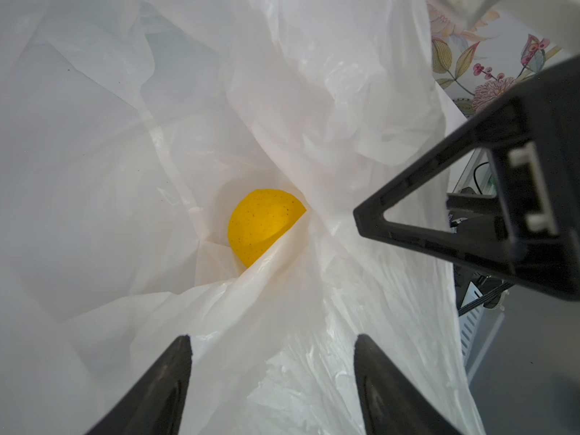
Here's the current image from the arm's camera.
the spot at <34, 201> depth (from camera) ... 19 centimeters
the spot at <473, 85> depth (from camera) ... 52 centimeters
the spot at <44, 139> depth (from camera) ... 21 centimeters
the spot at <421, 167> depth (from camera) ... 10 centimeters
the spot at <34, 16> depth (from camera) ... 23 centimeters
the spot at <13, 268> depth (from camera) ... 18 centimeters
